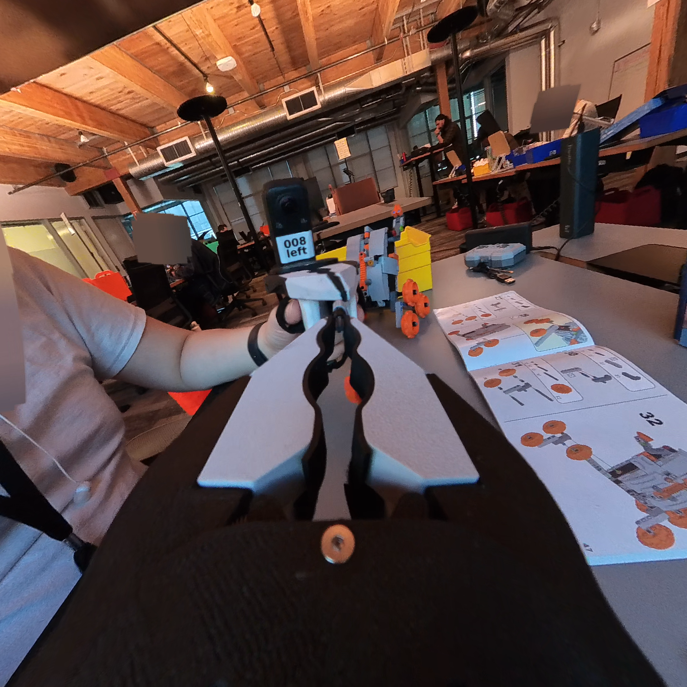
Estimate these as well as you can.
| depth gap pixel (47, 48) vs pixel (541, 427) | 74.2in |
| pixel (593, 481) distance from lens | 7.2in |
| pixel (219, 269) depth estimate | 131.9in |
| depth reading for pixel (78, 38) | 82.3in |
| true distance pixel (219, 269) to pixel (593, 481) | 144.5in |
